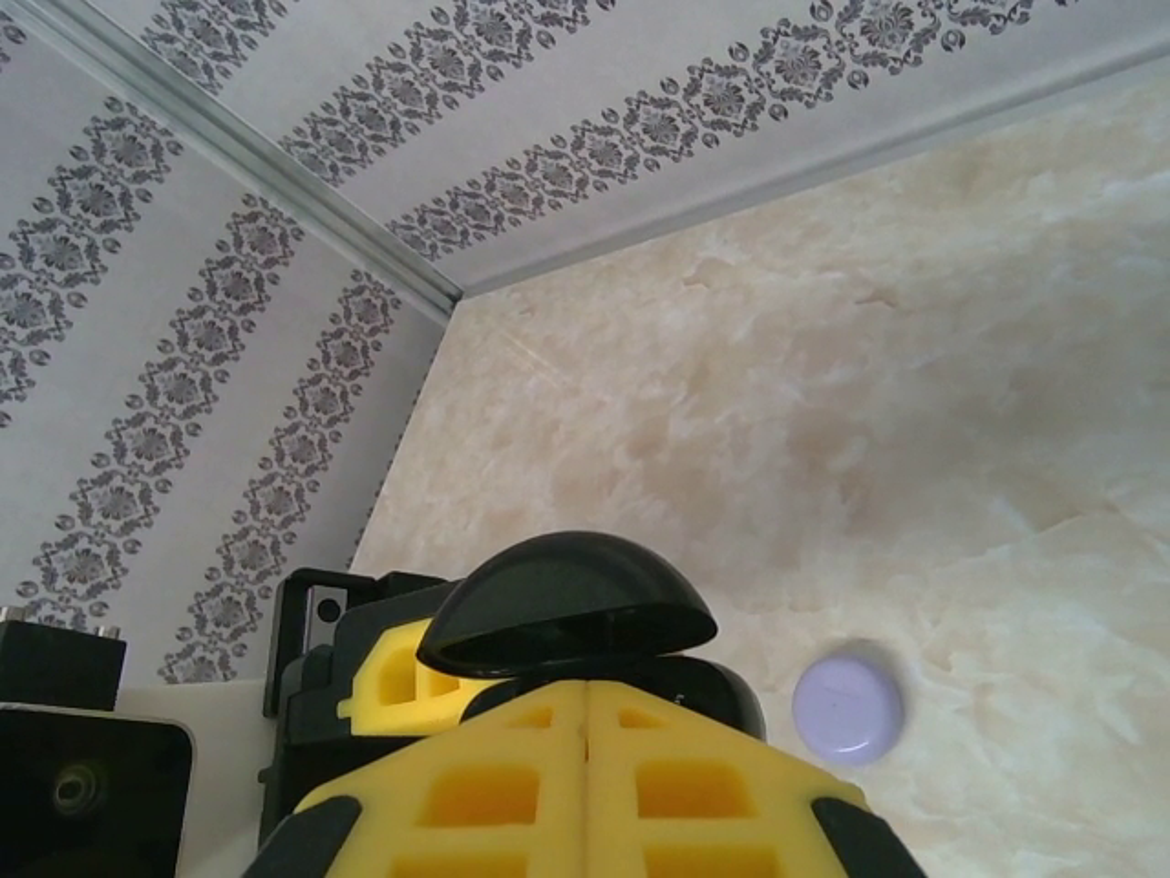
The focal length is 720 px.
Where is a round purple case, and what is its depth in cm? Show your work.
Position in the image: (849, 705)
Edges: (799, 732), (902, 681)
Size in pixels = √((902 - 799)² + (732 - 681)²) = 115 px
True size ≈ 5.3 cm
Depth = focal length × true size / size in pixels = 720 × 5.3 / 115 = 33.2 cm
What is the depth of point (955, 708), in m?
0.312
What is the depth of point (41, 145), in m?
0.617
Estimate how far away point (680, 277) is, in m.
0.579
